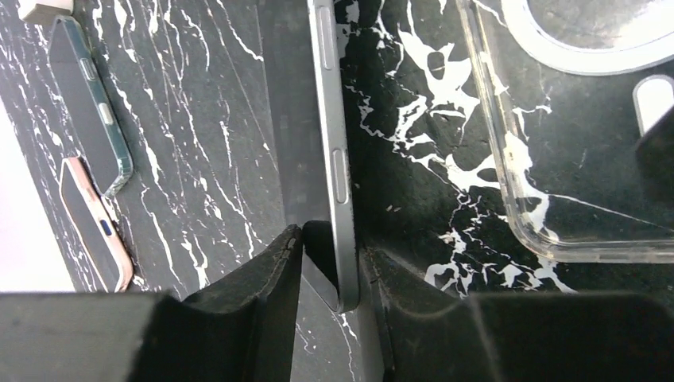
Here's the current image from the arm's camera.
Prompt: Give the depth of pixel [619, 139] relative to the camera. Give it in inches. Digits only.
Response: 3.7

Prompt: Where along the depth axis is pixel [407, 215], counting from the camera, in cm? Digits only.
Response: 13.9

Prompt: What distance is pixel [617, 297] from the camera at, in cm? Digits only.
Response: 3.5

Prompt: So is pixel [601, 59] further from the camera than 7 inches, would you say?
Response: No

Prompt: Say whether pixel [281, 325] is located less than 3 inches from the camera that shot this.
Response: No

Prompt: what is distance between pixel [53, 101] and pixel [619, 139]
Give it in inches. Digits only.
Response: 19.4

